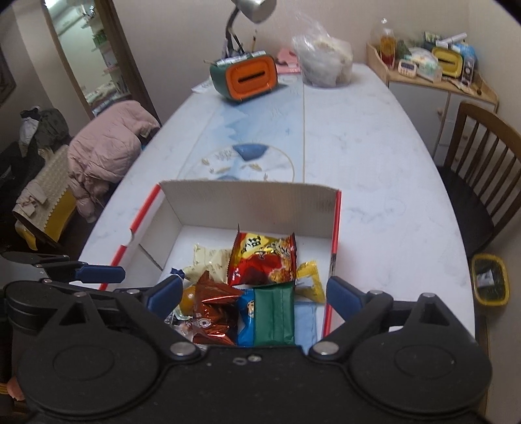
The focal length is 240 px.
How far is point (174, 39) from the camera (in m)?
0.959
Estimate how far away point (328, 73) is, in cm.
68.4
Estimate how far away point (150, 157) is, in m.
0.640
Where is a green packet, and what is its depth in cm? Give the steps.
Location: (274, 301)
Endpoints: (254, 313), (294, 313)
Size in pixels = 294 - 254 = 40 px
Physical size ≈ 4.6 cm
Distance = focal length * physical size / size in pixels = 240 * 4.6 / 40 = 27.6 cm
